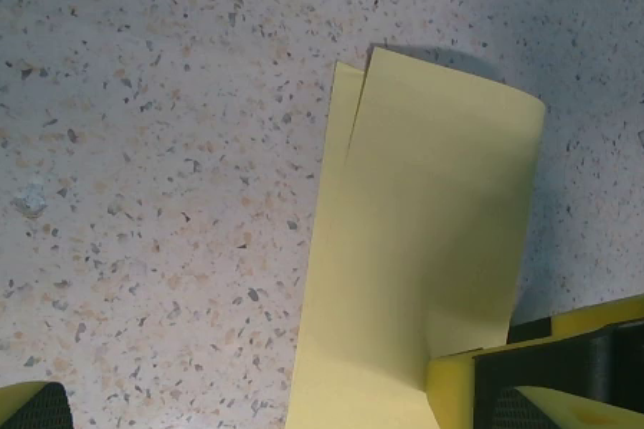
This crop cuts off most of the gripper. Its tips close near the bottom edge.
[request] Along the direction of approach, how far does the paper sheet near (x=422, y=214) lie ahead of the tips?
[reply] approx. 12.7 cm
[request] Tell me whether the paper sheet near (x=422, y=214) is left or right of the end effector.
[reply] right
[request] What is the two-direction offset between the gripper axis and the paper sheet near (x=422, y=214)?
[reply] right 5.5 cm, then down 3.0 cm
